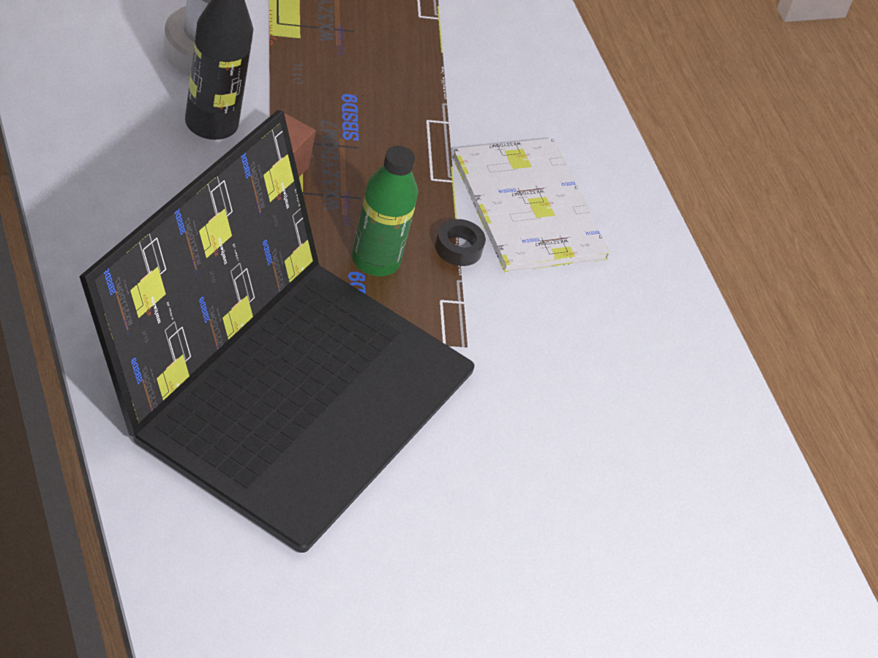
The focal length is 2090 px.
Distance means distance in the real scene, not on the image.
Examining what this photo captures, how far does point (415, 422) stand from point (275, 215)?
0.25 m

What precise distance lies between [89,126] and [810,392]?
130.9cm

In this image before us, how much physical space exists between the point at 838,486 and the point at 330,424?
1.20 metres

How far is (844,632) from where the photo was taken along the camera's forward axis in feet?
6.62

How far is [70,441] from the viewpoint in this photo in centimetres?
283.0

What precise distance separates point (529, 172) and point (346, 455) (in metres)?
0.47

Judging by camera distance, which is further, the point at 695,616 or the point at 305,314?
the point at 305,314

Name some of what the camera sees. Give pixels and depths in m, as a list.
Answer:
- laptop (260,348): 2.100 m

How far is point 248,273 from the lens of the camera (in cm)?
209.2

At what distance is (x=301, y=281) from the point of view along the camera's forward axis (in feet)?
7.12

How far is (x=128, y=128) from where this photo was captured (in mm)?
2290

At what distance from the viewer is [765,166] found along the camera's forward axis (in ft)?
11.34

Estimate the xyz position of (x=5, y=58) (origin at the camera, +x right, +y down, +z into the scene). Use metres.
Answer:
(-0.481, -0.300, 2.326)

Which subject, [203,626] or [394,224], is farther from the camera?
[394,224]

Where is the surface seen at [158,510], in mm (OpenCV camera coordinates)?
(-263, 171, 1965)

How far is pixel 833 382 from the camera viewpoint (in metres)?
3.16

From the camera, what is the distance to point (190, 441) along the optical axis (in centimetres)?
200.8
